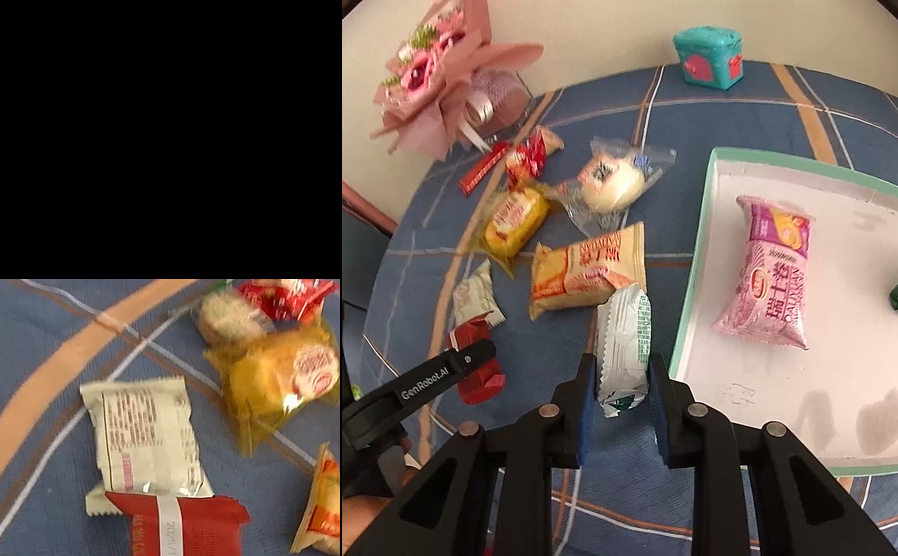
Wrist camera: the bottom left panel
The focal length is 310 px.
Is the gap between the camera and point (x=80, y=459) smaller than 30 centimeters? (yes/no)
yes
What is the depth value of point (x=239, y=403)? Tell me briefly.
Roughly 17.2 centimeters from the viewpoint.
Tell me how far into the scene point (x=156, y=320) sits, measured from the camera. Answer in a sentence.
The depth is 22.6 centimeters.
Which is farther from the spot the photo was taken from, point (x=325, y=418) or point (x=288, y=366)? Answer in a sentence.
Point (x=325, y=418) is further away.
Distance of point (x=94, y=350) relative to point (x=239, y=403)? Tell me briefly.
Estimated: 10.3 centimeters.
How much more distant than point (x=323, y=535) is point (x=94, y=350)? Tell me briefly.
Something like 6.7 centimeters.
